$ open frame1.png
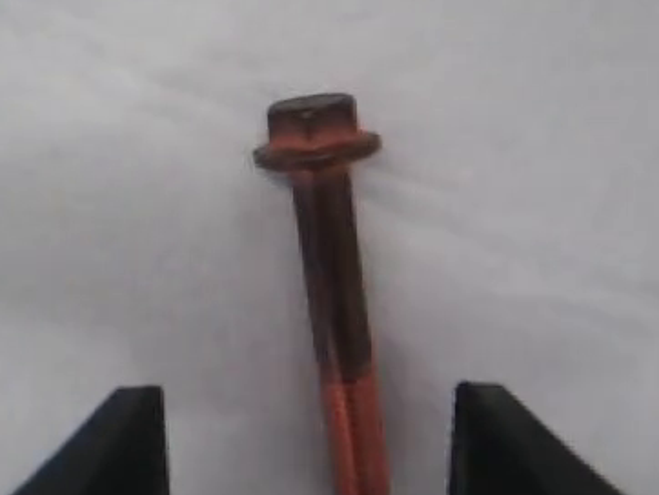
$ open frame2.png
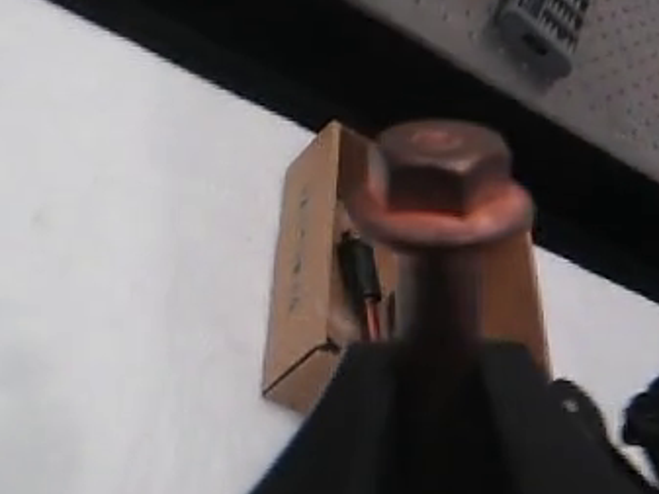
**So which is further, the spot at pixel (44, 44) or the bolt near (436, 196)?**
The spot at pixel (44, 44).

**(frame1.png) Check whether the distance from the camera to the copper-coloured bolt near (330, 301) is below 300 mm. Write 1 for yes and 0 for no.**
1

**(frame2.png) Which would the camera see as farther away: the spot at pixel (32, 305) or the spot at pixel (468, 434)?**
The spot at pixel (32, 305).

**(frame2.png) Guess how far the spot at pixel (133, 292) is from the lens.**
Approximately 461 mm.

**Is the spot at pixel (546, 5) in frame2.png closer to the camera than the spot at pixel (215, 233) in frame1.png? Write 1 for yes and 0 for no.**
0

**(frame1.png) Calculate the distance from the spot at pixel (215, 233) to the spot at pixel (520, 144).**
Approximately 55 mm.

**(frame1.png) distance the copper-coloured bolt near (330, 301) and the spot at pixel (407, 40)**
Approximately 46 mm.

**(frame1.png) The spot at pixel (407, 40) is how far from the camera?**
Approximately 152 mm.

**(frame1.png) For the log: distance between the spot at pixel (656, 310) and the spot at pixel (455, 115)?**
Approximately 53 mm.

